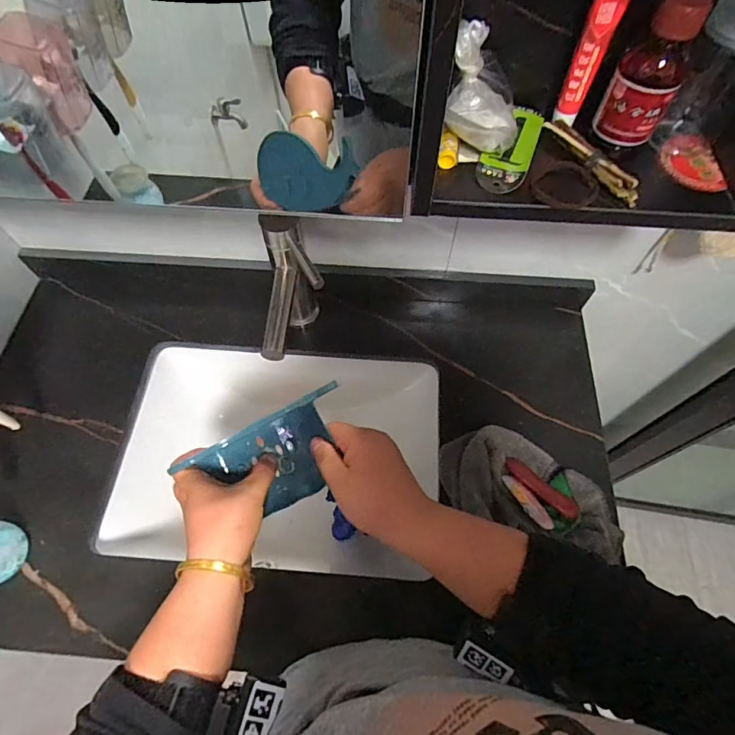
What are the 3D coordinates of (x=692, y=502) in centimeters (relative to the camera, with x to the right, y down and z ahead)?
(99.9, 41.4, 142.3)

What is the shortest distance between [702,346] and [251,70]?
1.13 metres

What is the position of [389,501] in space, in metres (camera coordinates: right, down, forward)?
(0.017, 0.104, 0.358)

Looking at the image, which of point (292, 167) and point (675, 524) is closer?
point (292, 167)

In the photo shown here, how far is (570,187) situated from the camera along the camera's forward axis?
352 mm

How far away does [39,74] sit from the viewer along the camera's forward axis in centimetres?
50.2

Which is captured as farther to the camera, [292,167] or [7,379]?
[7,379]

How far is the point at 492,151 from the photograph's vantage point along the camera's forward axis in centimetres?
35.6

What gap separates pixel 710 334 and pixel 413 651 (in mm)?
643

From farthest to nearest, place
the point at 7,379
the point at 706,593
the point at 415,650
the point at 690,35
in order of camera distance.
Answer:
the point at 706,593 → the point at 7,379 → the point at 415,650 → the point at 690,35

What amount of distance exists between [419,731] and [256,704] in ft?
0.41

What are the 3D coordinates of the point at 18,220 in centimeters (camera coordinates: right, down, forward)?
(-45.8, -19.3, 59.2)

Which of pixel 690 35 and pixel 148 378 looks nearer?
pixel 690 35

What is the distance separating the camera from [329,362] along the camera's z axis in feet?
2.37

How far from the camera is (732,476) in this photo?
51.29 inches

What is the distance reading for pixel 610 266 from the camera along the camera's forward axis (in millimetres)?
581

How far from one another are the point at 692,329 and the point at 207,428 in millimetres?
734

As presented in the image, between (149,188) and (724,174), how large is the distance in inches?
27.89

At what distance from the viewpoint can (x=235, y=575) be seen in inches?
13.34

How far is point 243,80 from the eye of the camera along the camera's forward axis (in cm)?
112.0

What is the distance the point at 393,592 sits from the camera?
51.1 cm

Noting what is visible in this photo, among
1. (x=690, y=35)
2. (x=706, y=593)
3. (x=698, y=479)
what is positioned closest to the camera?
(x=690, y=35)

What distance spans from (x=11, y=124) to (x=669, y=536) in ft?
4.93
